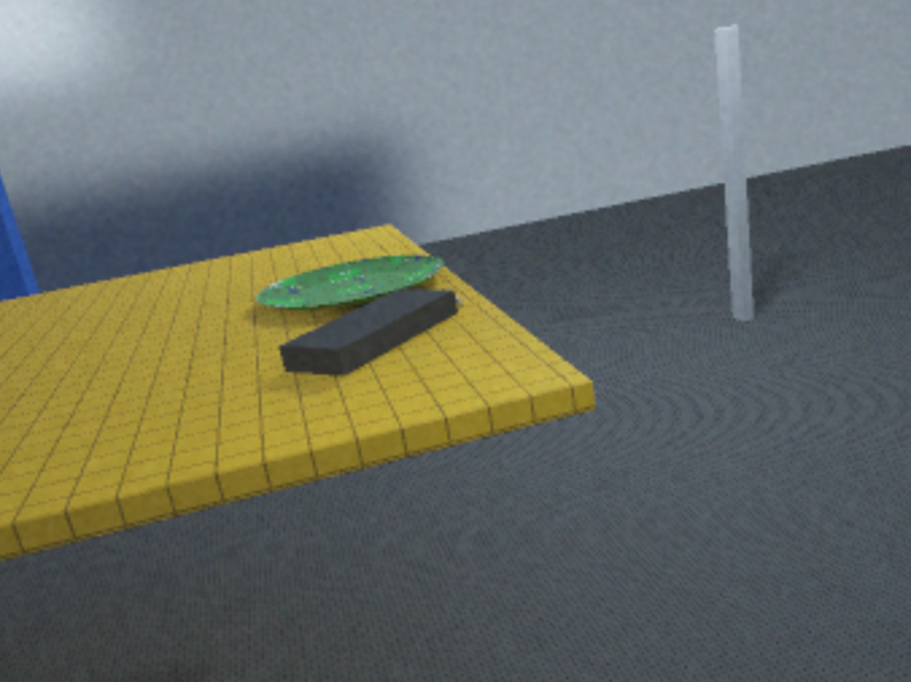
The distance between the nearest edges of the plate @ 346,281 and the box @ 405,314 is 0.047 metres.
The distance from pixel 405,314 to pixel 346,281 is 0.370 metres.
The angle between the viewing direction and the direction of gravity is 73°.
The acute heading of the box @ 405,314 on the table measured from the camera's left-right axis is 56°.
